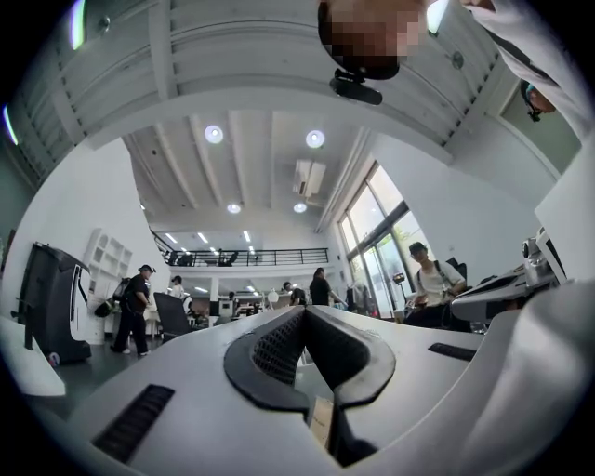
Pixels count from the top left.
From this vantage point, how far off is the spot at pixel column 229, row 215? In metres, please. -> Roughly 6.26 m.
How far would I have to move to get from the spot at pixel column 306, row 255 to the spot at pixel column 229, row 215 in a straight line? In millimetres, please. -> Straight line: 4143 mm.
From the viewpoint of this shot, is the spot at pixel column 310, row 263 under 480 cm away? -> nope
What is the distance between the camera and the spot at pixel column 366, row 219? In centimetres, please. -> Approximately 452 cm.
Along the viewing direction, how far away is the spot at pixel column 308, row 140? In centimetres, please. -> I'd estimate 349 cm.
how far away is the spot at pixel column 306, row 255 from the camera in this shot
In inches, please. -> 253 in.
